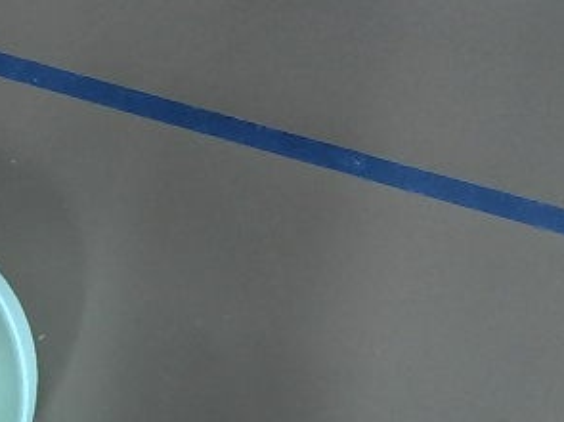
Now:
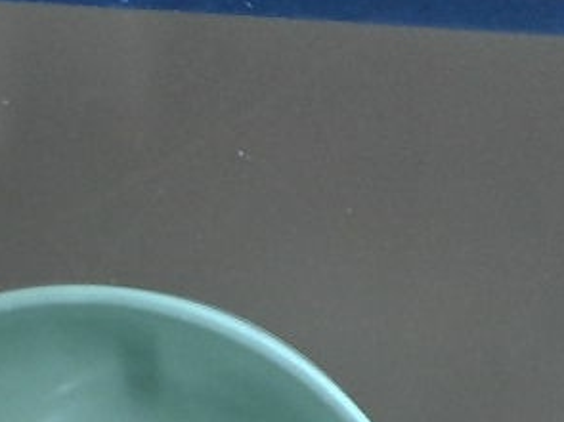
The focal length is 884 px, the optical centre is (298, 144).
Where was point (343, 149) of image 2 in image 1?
[70, 171]
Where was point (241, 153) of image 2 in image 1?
[14, 161]
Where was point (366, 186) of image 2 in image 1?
[78, 193]
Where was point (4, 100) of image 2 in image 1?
out of view
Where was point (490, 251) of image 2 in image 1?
[138, 243]
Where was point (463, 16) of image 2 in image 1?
[150, 110]
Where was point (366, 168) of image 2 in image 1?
[80, 184]
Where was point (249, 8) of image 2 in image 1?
[35, 82]
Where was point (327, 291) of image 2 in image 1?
[45, 248]
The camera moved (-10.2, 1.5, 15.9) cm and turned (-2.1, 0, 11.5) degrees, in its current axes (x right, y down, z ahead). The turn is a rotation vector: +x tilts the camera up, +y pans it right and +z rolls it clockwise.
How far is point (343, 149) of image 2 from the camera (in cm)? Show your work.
Same point in image 1: (70, 171)
Lens distortion: small
Without the rotation = (70, 171) rotated by (2.1, 0, -11.5) degrees = (77, 184)
Shift in x = 77 - 343 = -266 px
Pixels from centre = 77 - 298 = -221 px
Depth = (focal length · move right - pixels from centre · move ahead) / shift = (884 · (-10.2) - (-221) · 15.9) / (-266) = (-9016.8 - (-3513.9)) / (-266) = -5502.9 / (-266) = 20.7 cm
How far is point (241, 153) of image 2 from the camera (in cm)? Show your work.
Same point in image 1: (14, 161)
Lens distortion: small
Without the rotation = (14, 161) rotated by (2.1, 0, -11.5) degrees = (20, 185)
Shift in x = 20 - 241 = -221 px
Pixels from centre = 20 - 298 = -278 px
Depth = (focal length · move right - pixels from centre · move ahead) / shift = (884 · (-10.2) - (-278) · 15.9) / (-221) = (-9016.8 - (-4420.2)) / (-221) = -4596.6 / (-221) = 20.8 cm
